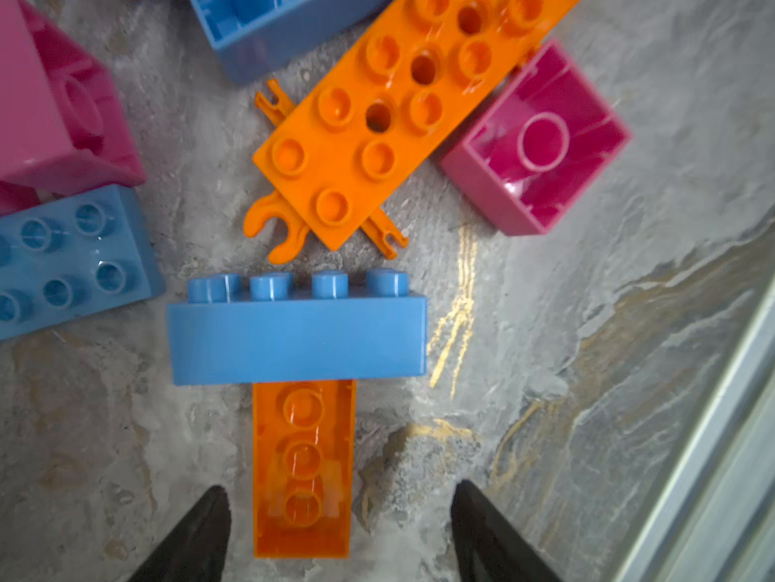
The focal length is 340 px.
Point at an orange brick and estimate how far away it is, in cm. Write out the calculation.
Location: (303, 468)
Edge pixels: (253, 469), (352, 469)
Size in the image = 352 - 253 = 99 px
Real size ≈ 3.2 cm
Distance = focal length * real size / size in the image = 340 * 3.2 / 99 = 11.0 cm
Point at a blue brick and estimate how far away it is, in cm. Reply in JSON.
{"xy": [295, 343], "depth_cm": 8.3}
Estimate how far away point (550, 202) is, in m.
0.091
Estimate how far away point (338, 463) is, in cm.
11.1
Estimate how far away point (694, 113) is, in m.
0.108
